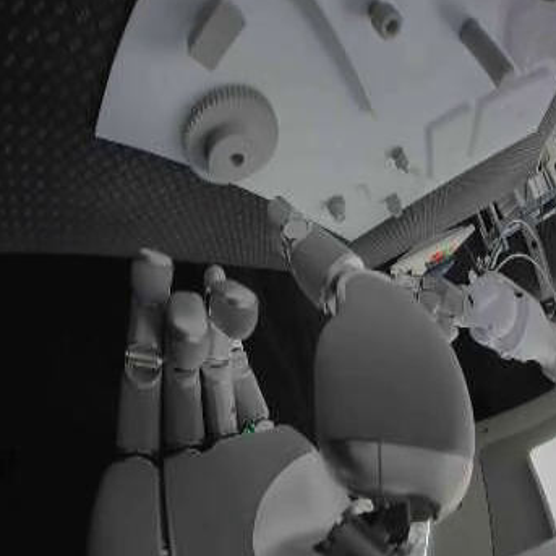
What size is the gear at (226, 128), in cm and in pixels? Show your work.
Real size ≈ 4.9 cm
Endpoints: (209, 92), (249, 173)
Apparent size = sqrt((249 - 209)^2 + (173 - 92)^2) = 90 px
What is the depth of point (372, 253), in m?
0.528
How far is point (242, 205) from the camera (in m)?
0.203
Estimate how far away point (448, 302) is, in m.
0.306
